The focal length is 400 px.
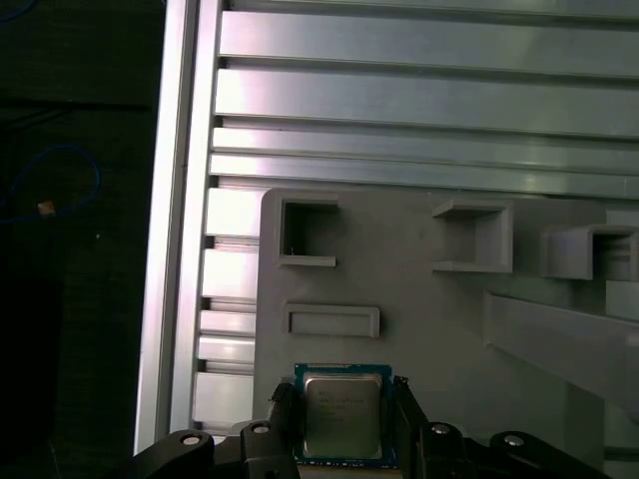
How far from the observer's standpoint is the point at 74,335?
43.84 inches

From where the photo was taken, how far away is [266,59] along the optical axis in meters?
0.26

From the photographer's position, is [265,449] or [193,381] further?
[193,381]

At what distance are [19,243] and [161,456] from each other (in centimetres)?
132.7

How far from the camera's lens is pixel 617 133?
0.26m

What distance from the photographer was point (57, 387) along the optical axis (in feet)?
3.64

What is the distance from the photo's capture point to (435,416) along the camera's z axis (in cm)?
24.5

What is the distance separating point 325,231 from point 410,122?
9.1 cm

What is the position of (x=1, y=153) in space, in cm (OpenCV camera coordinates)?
(-92.9, -26.5, 113.9)

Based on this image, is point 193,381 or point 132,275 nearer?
point 193,381

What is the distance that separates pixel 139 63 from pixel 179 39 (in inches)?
41.42

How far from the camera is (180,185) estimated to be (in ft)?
0.86

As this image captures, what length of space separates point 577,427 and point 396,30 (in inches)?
11.01

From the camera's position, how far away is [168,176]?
0.26m

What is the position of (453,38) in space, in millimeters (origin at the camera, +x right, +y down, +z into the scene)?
(89, -137, 260)

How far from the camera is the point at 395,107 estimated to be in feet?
0.85

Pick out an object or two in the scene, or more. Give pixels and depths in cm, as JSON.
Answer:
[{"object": "fixture plate", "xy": [419, 319], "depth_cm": 24.7}, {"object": "cpu", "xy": [341, 413], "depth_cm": 14.5}]
